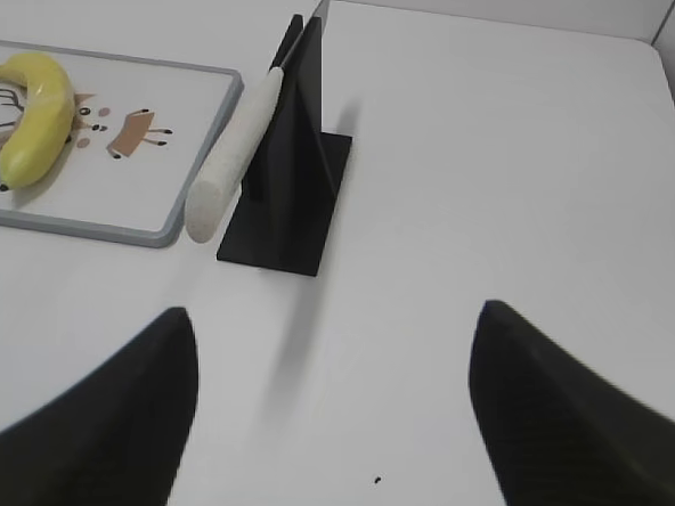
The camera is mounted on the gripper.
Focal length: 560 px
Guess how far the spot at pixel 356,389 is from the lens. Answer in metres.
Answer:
0.372 metres
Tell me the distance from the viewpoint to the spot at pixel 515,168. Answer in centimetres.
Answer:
49.7 centimetres
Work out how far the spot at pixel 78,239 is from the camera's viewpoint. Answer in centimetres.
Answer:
44.0 centimetres
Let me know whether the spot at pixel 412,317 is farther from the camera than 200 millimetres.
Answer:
Yes
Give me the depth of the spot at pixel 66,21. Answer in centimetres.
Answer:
61.4 centimetres
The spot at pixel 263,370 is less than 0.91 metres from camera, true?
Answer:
Yes
